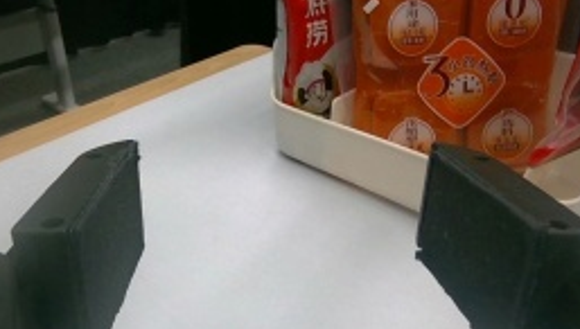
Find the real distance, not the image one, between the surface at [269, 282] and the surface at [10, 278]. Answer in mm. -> Around 228 millimetres.
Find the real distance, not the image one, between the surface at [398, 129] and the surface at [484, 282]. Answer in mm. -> Around 276 millimetres.
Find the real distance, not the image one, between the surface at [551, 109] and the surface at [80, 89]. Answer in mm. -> Around 2013 millimetres.
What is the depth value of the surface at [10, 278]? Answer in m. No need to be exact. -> Around 0.07 metres.
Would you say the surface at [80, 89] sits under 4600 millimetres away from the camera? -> Yes.
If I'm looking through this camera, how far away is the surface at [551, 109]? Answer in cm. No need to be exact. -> Around 37 centimetres.
